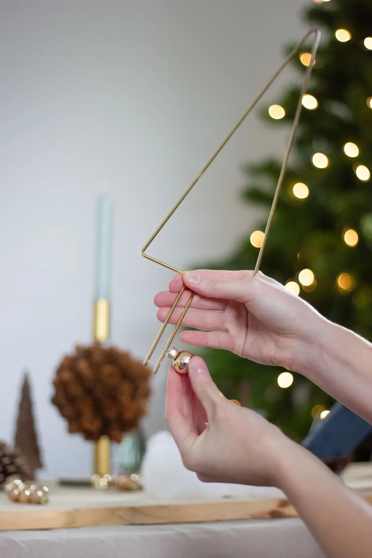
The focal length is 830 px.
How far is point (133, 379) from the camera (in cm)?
109.6
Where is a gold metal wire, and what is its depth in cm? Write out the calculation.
Pixel: (207, 166)
Endpoints: (146, 364), (319, 32)
Apparent size = √((319 - 146)² + (364 - 32)²) = 374 px
Physical size ≈ 39.8 cm
Distance from the camera = focal length · physical size / apparent size = 830 · 39.8 / 374 = 88.3 cm
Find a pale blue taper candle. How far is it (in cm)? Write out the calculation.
Pixel: (103, 248)
Endpoints: (102, 298), (105, 194)
Apparent size = √((105 - 102)² + (298 - 194)²) = 104 px
Physical size ≈ 15.6 cm
Distance from the camera = focal length · physical size / apparent size = 830 · 15.6 / 104 = 124.5 cm
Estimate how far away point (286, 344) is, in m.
0.838
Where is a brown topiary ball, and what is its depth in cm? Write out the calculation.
Pixel: (101, 391)
Endpoints: (58, 368), (142, 415)
Apparent size = √((142 - 58)² + (415 - 368)²) = 96 px
Physical size ≈ 12.3 cm
Distance from the camera = focal length · physical size / apparent size = 830 · 12.3 / 96 = 106.3 cm
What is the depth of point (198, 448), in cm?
72.1
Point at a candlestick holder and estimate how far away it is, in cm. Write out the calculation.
Pixel: (101, 338)
Endpoints: (101, 298), (102, 475)
Apparent size = √((102 - 101)² + (475 - 298)²) = 177 px
Physical size ≈ 25.7 cm
Distance from the camera = focal length · physical size / apparent size = 830 · 25.7 / 177 = 120.5 cm
